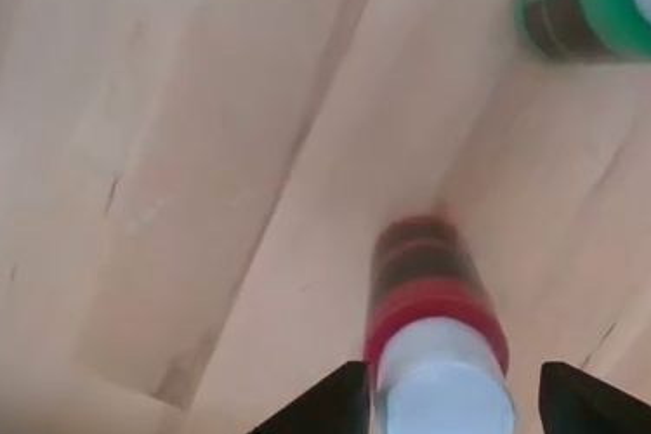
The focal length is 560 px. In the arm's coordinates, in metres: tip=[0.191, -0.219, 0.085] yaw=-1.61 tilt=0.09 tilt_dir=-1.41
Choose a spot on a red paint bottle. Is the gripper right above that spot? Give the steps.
Red paint bottle: at (434, 306)
Where the gripper would land: (459, 390)
Error right in the image: about -0.002 m
Error up in the image: about 0.010 m
Image right, in the arm's axes = (cos(yaw), sin(yaw)) = (cos(-1.61), sin(-1.61)) = (-0.039, -0.999)
Image up, in the arm's axes = (-sin(yaw), cos(yaw)) = (0.999, -0.039)
Move = error right * image right + error up * image up = -0.002 * (-0.039, -0.999) + 0.010 * (0.999, -0.039) = (0.010, 0.002) m
Target = tip + move = (0.191, -0.219) + (0.010, 0.002) = (0.201, -0.217) m
Length of the move = sqrt(0.010^2 + 0.002^2) = 0.010 m
Lined up (within 0.02 m)? 0.010 < 0.02, so yes
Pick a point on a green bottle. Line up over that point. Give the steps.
Green bottle: at (631, 16)
Where the gripper would land: (459, 390)
Error right in the image: about 0.031 m
Error up in the image: about 0.067 m
Image right, in the arm's axes = (cos(yaw), sin(yaw)) = (cos(-1.61), sin(-1.61)) = (-0.039, -0.999)
Image up, in the arm's axes = (-sin(yaw), cos(yaw)) = (0.999, -0.039)
Move = error right * image right + error up * image up = 0.031 * (-0.039, -0.999) + 0.067 * (0.999, -0.039) = (0.066, -0.034) m
Target = tip + move = (0.191, -0.219) + (0.066, -0.034) = (0.257, -0.253) m
Length of the move = sqrt(0.066^2 + (-0.034)^2) = 0.074 m
Lined up already (within 0.02 m)? 0.074 >= 0.02, so no
